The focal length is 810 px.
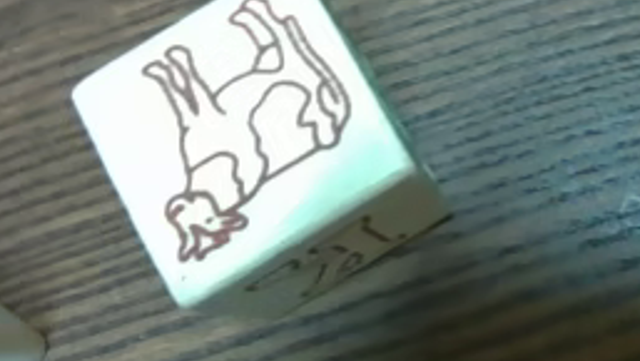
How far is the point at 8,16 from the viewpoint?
14.0 centimetres

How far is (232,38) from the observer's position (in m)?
0.094

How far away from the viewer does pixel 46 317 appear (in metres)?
0.128

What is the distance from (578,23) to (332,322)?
55 millimetres

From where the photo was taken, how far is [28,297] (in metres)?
0.130

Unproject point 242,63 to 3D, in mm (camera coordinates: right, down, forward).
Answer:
(-8, -12, 92)

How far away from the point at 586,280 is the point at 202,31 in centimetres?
5.8

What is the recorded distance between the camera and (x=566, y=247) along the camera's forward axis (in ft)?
0.353

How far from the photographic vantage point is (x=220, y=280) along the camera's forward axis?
8.9 cm

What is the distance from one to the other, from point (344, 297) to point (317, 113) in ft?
0.117

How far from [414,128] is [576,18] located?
2.8 centimetres

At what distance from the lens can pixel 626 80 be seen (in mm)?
110

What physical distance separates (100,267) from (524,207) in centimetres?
6.3

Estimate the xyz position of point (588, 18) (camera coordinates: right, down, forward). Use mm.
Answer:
(39, -23, 113)

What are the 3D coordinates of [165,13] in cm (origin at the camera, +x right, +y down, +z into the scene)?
(-2.2, -2.5, 13.2)

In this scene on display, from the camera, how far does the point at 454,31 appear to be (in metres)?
0.119

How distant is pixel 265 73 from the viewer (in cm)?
9.1
